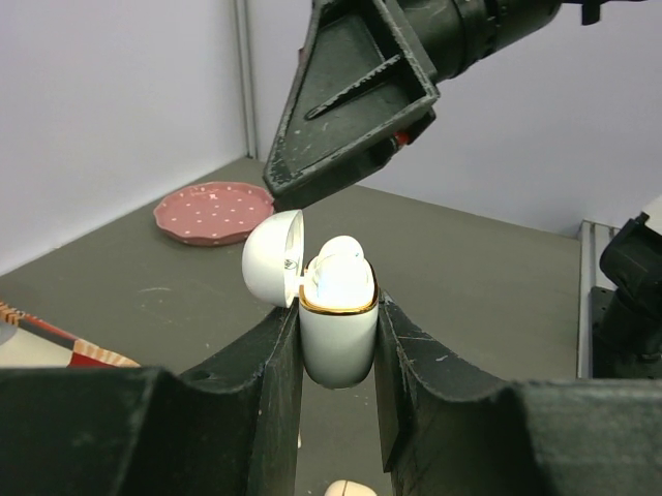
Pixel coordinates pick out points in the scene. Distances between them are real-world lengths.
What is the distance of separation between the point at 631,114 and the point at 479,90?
230mm

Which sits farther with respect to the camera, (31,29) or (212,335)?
(31,29)

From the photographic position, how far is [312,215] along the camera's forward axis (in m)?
0.711

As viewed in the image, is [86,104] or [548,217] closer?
[86,104]

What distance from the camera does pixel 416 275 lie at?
574mm

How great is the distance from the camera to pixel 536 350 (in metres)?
0.463

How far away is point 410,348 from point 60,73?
0.685 meters

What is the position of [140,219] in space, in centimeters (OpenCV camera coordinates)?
(-33.2, -4.9, 68.1)

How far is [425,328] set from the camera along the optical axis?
48.8 centimetres

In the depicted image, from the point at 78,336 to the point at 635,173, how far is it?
834 millimetres

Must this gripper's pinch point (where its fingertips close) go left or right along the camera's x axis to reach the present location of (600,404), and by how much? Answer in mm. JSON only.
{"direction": "right", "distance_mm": 21}

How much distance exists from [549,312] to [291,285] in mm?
500

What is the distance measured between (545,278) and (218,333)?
45.5 cm

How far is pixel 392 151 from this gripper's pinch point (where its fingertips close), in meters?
0.137

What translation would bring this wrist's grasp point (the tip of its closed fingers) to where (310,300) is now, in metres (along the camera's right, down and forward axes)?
(-0.008, -0.005, -0.042)

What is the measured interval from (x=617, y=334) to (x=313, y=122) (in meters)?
0.447

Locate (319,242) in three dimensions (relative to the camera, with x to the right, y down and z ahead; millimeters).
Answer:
(-27, -10, 640)

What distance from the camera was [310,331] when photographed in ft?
0.353

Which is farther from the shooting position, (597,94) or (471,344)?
(597,94)

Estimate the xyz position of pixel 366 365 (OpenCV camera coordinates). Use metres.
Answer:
(0.008, 0.032, 0.112)

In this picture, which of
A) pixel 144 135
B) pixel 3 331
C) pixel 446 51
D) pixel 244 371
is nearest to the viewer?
pixel 244 371

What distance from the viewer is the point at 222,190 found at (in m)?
0.748

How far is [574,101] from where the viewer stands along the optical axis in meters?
0.637

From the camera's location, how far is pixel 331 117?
7.03 inches

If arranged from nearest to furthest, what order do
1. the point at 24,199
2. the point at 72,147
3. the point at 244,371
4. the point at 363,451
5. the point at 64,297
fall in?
the point at 244,371 < the point at 363,451 < the point at 64,297 < the point at 24,199 < the point at 72,147

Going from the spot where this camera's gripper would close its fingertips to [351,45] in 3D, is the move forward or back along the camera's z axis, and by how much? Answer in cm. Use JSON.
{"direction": "forward", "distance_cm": 3.0}

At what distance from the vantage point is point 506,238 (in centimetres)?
66.6
